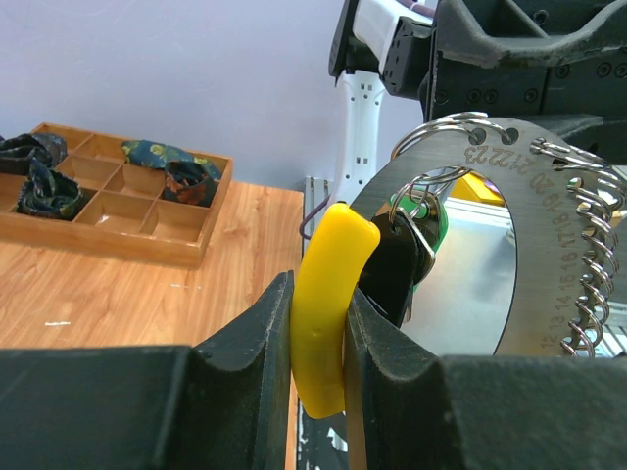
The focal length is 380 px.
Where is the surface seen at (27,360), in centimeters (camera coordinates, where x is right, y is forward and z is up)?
(-2.6, 3.4, -1.1)

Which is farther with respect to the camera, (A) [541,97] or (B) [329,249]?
(A) [541,97]

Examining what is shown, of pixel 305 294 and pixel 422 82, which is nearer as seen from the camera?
pixel 305 294

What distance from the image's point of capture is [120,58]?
2.210 ft

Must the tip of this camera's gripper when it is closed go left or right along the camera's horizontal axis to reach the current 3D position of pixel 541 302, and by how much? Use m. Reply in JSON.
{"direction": "right", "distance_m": 0.065}

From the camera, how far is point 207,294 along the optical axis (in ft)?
1.759

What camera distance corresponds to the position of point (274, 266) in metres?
0.609

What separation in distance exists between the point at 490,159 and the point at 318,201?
683 mm

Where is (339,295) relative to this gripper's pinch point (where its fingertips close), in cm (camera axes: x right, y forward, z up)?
(0.6, -4.1, 0.3)

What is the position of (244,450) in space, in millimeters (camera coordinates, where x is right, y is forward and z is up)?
(-13, 68, -38)

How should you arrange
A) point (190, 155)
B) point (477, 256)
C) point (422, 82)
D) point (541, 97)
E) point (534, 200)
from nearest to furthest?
point (534, 200) → point (541, 97) → point (422, 82) → point (190, 155) → point (477, 256)

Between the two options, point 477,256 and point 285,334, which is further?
point 477,256

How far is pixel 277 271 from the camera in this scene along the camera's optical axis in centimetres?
60.2

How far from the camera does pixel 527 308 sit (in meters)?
0.112

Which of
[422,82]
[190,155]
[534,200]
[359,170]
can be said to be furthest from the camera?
[190,155]

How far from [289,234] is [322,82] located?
29.0 centimetres

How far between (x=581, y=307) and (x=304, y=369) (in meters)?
0.081

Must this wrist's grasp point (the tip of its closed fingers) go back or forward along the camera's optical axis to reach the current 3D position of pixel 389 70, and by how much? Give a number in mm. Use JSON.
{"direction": "forward", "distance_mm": 175}

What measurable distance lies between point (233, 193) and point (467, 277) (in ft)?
1.524

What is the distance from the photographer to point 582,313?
10.8 cm

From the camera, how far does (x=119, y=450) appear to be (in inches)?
1.22

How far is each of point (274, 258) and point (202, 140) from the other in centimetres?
32.1

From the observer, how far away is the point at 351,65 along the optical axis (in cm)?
51.2

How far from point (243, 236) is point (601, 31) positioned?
1.872ft

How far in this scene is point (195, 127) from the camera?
756 millimetres

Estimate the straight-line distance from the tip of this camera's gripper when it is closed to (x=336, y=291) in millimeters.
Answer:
43

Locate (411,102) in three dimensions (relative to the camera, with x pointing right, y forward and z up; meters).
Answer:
(0.182, 0.750, 0.268)
